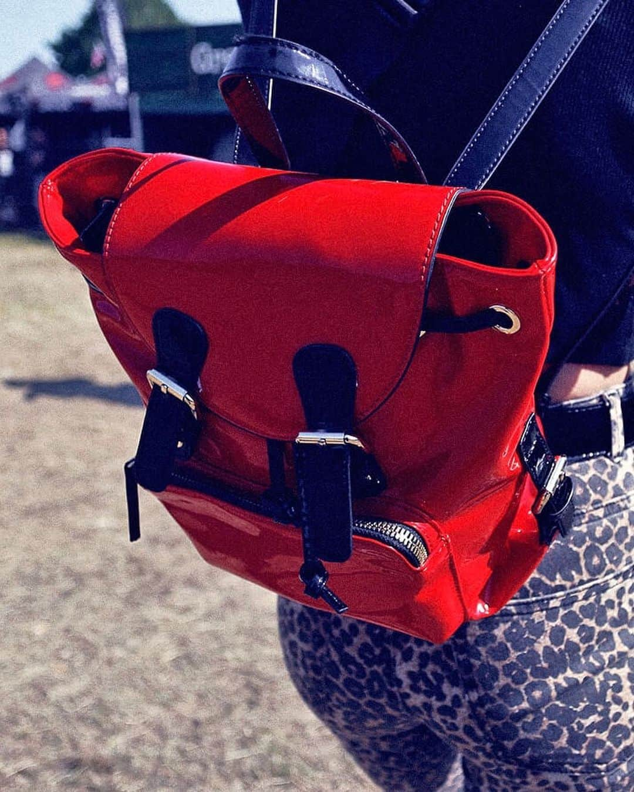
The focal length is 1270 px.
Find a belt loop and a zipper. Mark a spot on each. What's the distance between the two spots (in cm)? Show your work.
Belt loop: at (615, 421), depth ≈ 83.9 cm
Zipper: at (291, 515), depth ≈ 80.6 cm
Offset in the image plane ≈ 22.2 cm
Depth offset = 83.9 - 80.6 = 3.3 cm
Straight-line distance = √(offset in the image plane² + depth offset²) = √(22.2² + 3.3²) = 22.4 cm
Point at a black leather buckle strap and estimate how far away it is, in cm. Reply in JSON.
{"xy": [324, 463], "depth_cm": 76.3}
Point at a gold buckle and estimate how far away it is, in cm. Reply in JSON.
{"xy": [328, 439], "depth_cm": 75.7}
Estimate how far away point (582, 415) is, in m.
0.834
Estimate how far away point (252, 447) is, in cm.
82.4
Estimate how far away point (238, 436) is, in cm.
82.5
